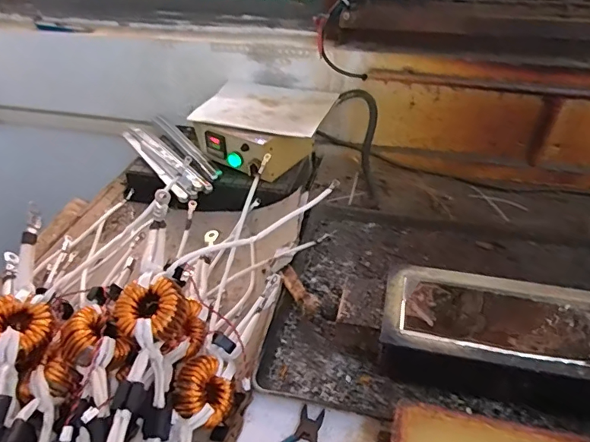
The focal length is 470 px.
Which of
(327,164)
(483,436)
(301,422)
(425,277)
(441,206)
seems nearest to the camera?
(483,436)

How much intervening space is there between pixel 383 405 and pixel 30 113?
108.5 centimetres

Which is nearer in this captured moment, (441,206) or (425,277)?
(425,277)

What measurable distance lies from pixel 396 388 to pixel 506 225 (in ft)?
1.407

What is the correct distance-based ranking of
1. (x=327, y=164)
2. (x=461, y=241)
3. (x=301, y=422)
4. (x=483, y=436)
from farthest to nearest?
(x=327, y=164)
(x=461, y=241)
(x=301, y=422)
(x=483, y=436)

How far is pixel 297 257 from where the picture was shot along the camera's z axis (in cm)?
78.5

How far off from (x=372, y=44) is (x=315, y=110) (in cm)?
17.9

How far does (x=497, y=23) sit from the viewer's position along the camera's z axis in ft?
2.808

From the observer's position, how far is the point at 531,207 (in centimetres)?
90.9

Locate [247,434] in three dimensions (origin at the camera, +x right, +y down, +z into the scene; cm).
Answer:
(-5.6, 25.1, 55.0)

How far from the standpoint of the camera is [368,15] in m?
0.894

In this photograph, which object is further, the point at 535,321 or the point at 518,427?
the point at 535,321

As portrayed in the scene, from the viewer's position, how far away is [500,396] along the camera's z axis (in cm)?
55.2

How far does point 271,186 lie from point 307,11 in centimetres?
40.6

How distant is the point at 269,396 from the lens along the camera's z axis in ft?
1.906

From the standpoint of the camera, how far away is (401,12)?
889mm

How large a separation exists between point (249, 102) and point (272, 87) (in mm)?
90

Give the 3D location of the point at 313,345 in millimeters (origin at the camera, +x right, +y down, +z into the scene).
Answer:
(26, 173, 649)

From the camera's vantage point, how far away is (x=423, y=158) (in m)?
1.035

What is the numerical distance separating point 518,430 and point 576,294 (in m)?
0.215

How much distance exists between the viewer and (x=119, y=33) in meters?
1.093

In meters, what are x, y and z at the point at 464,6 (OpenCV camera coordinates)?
(0.310, -0.393, 0.855)
